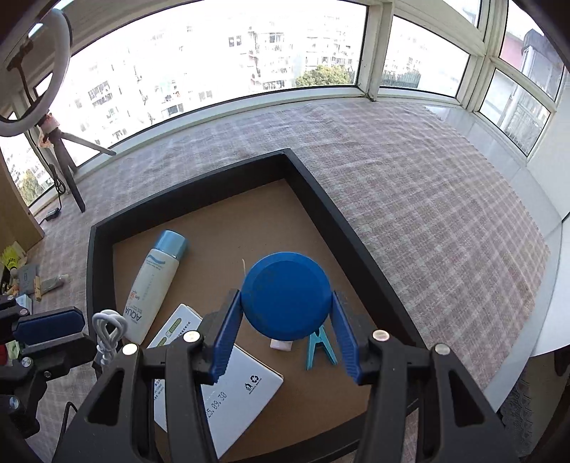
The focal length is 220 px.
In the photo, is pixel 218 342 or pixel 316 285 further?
pixel 316 285

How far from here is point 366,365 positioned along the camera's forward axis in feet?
0.215

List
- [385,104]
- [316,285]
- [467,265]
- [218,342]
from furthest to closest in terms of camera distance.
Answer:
[385,104] > [467,265] > [316,285] > [218,342]

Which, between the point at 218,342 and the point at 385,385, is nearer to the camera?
the point at 385,385

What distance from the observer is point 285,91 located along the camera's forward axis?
478 mm

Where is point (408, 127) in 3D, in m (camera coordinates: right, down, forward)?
(0.314, -0.281, 0.446)

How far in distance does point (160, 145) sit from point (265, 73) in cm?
30.0

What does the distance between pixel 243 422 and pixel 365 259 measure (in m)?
0.187

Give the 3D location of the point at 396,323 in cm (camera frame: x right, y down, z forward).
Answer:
(10.3, 8.0, 17.5)

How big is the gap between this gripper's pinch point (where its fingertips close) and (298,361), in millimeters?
108

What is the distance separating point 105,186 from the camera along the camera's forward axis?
0.336 meters

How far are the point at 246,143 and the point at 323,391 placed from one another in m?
0.400

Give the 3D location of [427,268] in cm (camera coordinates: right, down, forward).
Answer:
(18.8, 4.1, 24.6)

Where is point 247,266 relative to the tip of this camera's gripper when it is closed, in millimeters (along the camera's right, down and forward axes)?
(-45, -2, 119)

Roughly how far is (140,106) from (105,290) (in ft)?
1.332

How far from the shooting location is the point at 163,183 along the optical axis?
0.329 m

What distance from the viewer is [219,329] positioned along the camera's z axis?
0.082m

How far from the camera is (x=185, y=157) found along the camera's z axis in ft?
1.199

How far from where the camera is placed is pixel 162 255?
0.722 feet

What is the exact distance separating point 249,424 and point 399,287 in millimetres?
218

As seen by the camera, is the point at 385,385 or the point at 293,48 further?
the point at 293,48

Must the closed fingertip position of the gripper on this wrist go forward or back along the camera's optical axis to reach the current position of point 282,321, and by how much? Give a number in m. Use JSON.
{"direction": "back", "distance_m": 0.022}

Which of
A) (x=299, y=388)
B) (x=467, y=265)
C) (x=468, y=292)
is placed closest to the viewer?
(x=299, y=388)

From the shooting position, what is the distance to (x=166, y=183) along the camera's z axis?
0.328 metres

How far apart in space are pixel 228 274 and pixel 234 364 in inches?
4.27

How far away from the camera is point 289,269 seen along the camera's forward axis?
0.379ft

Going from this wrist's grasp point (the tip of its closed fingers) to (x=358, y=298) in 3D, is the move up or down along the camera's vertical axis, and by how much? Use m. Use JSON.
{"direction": "down", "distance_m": 0.031}
